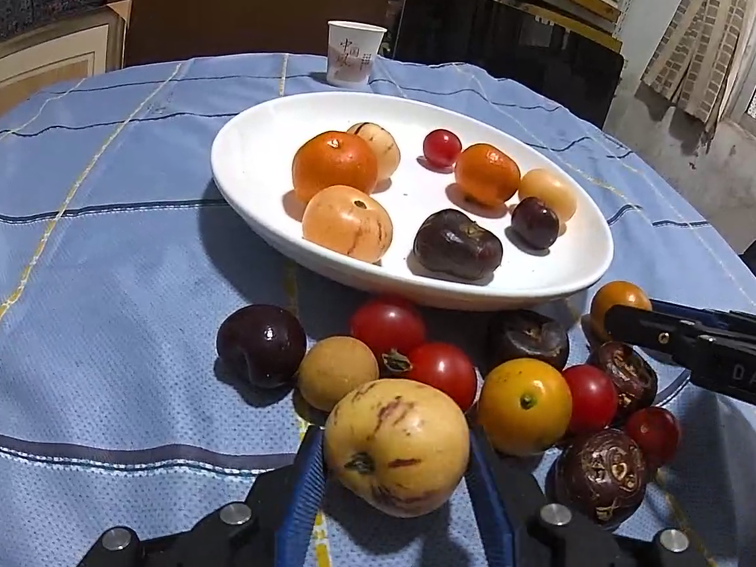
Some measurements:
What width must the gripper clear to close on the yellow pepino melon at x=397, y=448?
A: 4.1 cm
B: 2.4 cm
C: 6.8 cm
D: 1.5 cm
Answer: A: 4.1 cm
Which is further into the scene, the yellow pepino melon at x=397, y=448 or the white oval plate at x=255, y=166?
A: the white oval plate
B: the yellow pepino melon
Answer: A: the white oval plate
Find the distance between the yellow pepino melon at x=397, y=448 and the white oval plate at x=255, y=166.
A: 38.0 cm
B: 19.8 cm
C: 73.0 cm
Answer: B: 19.8 cm
